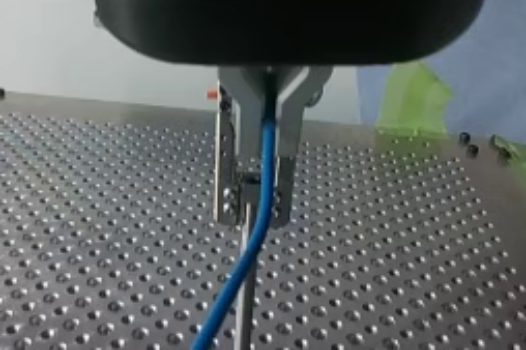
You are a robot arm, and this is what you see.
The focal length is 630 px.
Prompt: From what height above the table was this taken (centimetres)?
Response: The camera is at 24.5 centimetres.

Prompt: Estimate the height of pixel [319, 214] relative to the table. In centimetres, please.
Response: It's 0.0 centimetres up.

